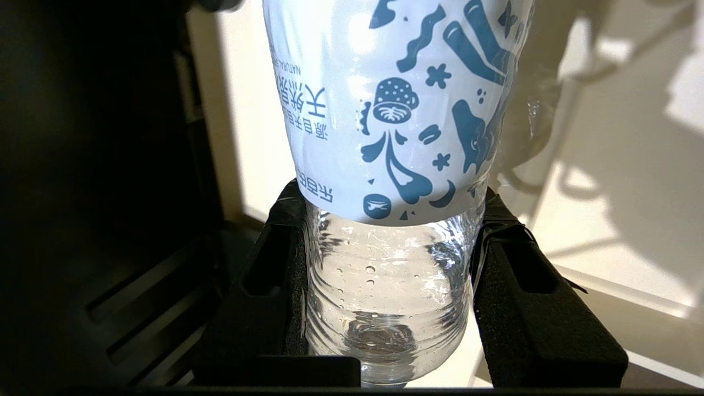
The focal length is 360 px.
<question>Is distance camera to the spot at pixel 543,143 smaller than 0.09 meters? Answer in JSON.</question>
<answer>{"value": false}</answer>
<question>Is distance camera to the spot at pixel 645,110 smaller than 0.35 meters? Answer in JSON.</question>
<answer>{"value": true}</answer>
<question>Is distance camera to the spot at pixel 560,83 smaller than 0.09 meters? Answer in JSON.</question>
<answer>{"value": false}</answer>
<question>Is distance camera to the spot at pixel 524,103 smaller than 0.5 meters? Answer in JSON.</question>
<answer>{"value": true}</answer>
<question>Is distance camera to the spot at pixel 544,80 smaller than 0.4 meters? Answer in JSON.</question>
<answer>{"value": true}</answer>
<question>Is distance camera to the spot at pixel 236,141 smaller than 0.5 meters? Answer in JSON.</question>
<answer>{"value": true}</answer>
